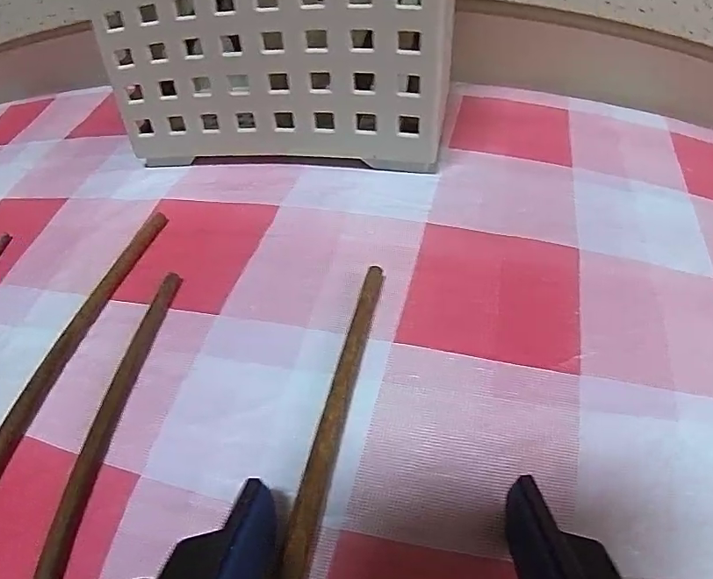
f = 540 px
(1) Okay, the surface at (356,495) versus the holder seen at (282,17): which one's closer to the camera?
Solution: the surface at (356,495)
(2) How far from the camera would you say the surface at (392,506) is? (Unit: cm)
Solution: ~12.3cm
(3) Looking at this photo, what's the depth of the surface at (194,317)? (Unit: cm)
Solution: ~17.2cm
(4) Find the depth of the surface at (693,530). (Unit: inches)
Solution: ~4.3in
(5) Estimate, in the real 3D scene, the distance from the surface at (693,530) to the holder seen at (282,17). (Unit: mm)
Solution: ~209mm
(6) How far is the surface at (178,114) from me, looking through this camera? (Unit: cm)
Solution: ~22.1cm
